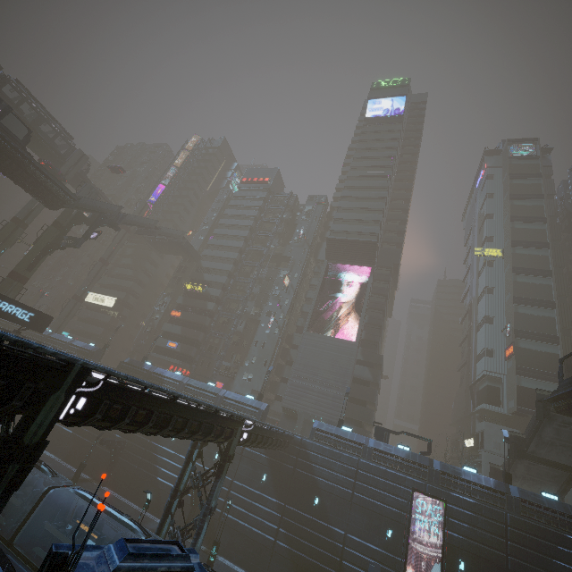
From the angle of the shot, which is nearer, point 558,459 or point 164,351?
point 558,459

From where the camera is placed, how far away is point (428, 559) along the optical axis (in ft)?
77.2

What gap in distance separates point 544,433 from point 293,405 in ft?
93.4

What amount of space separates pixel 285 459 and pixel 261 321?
26908mm

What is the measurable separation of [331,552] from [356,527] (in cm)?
297

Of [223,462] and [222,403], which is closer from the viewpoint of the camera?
[223,462]

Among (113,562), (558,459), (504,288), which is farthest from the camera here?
(504,288)

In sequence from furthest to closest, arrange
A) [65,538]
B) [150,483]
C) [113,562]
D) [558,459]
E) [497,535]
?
[150,483] → [558,459] → [497,535] → [65,538] → [113,562]

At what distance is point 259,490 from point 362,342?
27241 millimetres

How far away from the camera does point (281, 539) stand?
26578 mm

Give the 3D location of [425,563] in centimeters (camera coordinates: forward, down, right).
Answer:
(2345, 2276, 1147)

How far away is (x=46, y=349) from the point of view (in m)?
7.03

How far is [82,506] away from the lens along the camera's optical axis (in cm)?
1781

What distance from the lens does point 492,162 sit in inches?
2635

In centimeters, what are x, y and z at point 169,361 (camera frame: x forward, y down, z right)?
(5347, 1412, -2181)

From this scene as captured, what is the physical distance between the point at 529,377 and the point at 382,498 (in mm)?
31413

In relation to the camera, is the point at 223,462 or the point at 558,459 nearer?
the point at 223,462

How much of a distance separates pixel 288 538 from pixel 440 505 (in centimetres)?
1397

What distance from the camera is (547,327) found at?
44.5 meters

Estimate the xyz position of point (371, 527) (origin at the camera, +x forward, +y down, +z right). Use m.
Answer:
(25.47, 21.53, 7.60)

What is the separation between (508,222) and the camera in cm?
5541

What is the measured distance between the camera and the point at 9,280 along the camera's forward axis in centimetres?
3841

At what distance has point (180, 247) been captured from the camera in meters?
59.2
